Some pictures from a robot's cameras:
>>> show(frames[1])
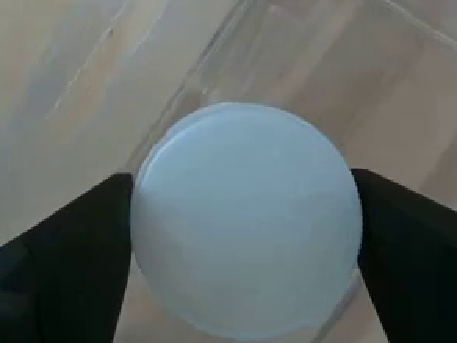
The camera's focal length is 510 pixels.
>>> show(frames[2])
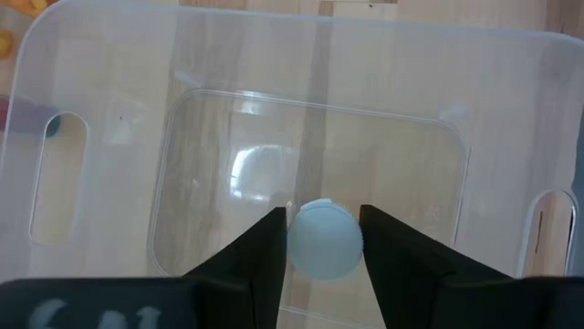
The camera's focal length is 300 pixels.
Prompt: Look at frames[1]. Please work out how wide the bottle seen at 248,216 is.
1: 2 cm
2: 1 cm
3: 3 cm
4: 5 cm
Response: 4

